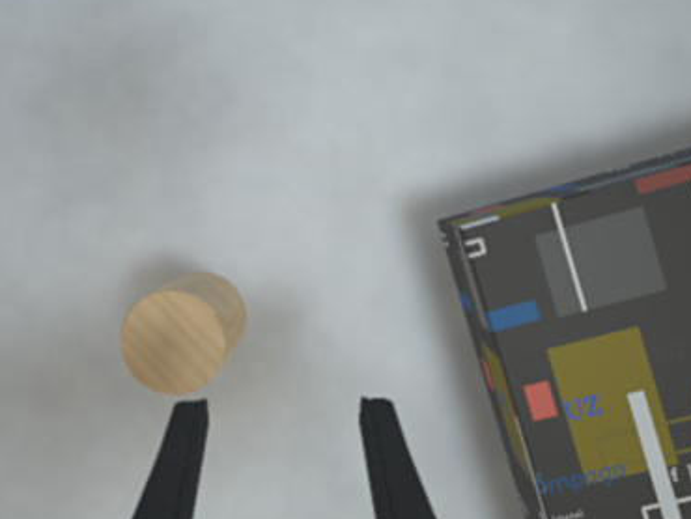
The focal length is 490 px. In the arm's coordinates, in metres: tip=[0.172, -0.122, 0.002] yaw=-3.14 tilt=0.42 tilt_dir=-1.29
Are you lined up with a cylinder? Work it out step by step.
Cylinder: pixel (182, 333)
Spot straight below the gripper: (306, 328)
Error right in the picture: about -0.042 m
Error up in the picture: about 0.009 m
Picture right, in the arm's axes = (cos(yaw), sin(yaw)) = (cos(-3.14), sin(-3.14)) = (-1.000, -0.002)
Picture up, in the arm's axes = (-sin(yaw), cos(yaw)) = (0.002, -1.000)
Move = error right * picture right + error up * picture up = -0.042 * (-1.000, -0.002) + 0.009 * (0.002, -1.000) = (0.042, -0.009) m
Target = tip + move = (0.172, -0.122) + (0.042, -0.009) = (0.214, -0.131) m
Length of the move = sqrt(0.042^2 + (-0.009)^2) = 0.043 m
Lined up (within 0.02 m)? 0.043 >= 0.02, so no
